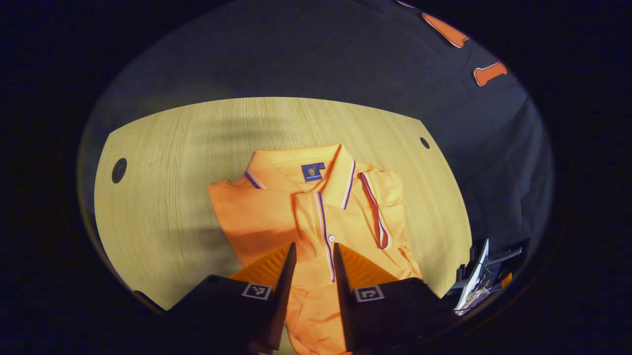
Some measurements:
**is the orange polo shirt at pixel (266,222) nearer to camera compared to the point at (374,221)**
Yes

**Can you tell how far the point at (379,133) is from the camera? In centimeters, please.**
It's about 35.8 centimeters away.

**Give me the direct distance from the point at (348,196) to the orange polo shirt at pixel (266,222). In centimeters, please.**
roughly 13.1 centimeters

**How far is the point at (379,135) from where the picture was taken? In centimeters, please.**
35.3 centimeters, roughly.

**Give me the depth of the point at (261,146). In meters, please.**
Around 0.246 meters.

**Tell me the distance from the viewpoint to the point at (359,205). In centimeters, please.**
Maybe 24.9 centimeters.

